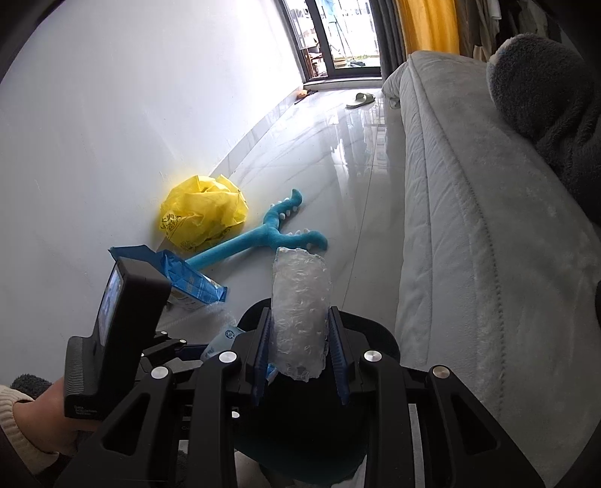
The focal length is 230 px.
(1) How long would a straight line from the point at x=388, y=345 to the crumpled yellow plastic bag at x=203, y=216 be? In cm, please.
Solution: I get 72 cm.
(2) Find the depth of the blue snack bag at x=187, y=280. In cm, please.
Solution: 54 cm, roughly.
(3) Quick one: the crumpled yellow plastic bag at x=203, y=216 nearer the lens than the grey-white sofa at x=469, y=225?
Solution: no
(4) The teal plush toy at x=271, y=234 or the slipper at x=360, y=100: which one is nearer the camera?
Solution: Pretty sure it's the teal plush toy.
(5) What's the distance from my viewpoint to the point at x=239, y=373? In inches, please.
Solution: Close to 3 in.
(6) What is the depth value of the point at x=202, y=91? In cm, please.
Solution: About 81 cm from the camera.
